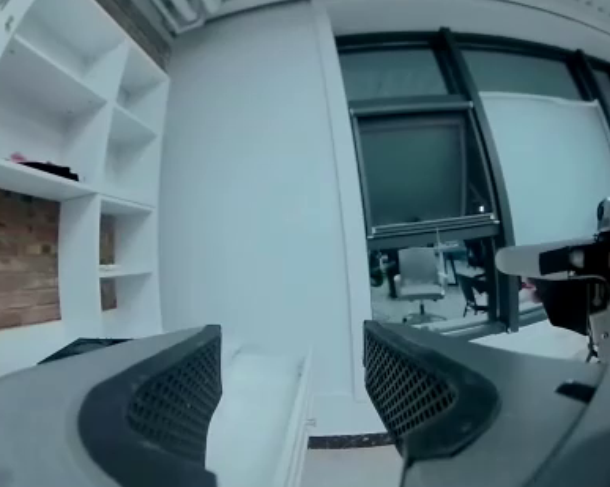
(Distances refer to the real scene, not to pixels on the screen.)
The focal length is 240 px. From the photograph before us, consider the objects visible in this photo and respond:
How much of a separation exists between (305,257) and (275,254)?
141mm

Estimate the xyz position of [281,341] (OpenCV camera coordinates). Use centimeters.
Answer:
(-10.7, 46.4, 110.3)

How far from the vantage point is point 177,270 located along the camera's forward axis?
1.156 meters

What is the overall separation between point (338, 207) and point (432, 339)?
104.5cm

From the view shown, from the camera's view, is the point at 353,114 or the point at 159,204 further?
the point at 353,114

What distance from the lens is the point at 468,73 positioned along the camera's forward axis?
50.38 inches

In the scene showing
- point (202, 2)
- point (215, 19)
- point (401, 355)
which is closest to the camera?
point (401, 355)

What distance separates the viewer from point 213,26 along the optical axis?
118.6cm

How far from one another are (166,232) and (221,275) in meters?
0.399

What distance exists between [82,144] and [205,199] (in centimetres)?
64.2

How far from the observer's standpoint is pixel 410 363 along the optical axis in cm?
7.1

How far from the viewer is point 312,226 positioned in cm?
110.2

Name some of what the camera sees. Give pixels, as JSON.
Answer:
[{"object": "drawer", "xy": [257, 429]}]

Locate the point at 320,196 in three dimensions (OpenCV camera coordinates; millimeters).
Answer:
(76, -221, 1102)

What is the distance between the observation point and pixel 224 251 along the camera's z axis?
1.136 metres

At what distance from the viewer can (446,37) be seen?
4.253ft

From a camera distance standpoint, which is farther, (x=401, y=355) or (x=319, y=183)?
(x=319, y=183)

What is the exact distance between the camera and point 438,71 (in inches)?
57.42
